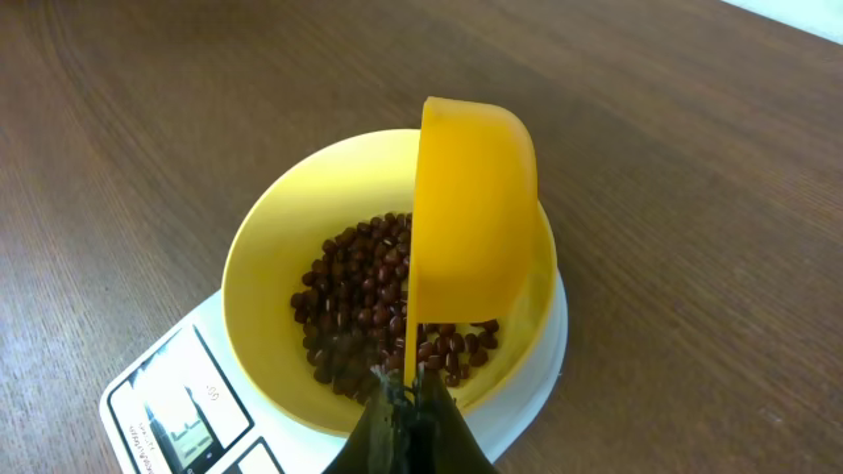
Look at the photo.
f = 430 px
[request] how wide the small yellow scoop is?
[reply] Close to 0.028 meters.
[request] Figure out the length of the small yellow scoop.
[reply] Around 0.056 meters, longest side.
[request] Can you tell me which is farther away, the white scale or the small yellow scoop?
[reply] The white scale is deeper.
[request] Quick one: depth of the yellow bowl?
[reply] Approximately 0.193 meters.
